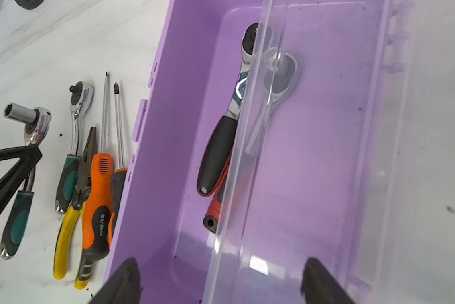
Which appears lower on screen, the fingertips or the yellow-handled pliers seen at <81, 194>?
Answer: In the shot, the fingertips appear lower than the yellow-handled pliers seen at <81, 194>.
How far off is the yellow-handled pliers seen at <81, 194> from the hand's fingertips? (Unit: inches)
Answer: I'd put it at 10.6 inches.
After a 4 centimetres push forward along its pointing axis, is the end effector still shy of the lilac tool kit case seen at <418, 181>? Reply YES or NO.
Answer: YES.
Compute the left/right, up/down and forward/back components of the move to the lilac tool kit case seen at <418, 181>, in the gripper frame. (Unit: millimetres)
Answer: In gripper coordinates, the offset from the fingertips to the lilac tool kit case seen at <418, 181> is 134 millimetres right, 25 millimetres down and 79 millimetres forward.
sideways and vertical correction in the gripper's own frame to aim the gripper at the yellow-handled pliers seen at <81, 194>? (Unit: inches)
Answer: It's 6.1 inches left and 4.8 inches down in the gripper's frame.
